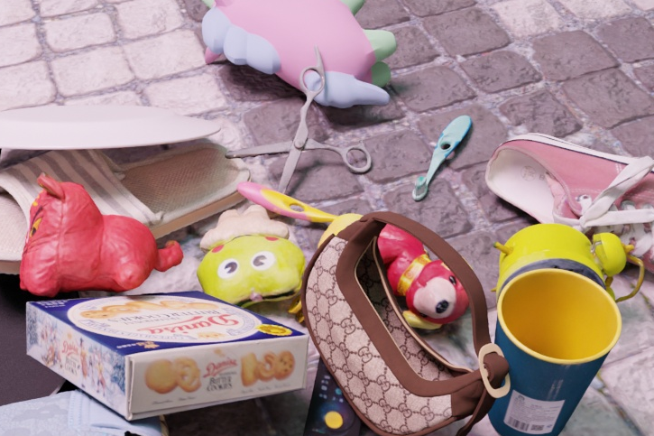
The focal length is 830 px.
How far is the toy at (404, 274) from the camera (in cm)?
68.0
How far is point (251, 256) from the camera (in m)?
0.681
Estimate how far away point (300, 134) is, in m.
0.777
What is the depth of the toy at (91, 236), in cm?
62.6
